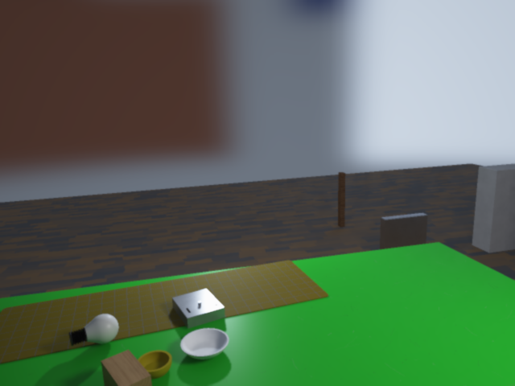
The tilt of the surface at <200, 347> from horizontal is 1 degree.
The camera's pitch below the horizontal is 13 degrees.
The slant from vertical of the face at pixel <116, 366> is 90 degrees.
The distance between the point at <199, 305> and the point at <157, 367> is 172 millimeters.
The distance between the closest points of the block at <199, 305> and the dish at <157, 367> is 98 millimeters.
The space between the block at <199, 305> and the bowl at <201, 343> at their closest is 43 millimeters.
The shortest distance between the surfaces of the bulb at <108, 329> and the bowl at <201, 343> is 128 millimeters.
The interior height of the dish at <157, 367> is 16 millimeters.
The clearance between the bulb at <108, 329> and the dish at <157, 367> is 90 millimeters.
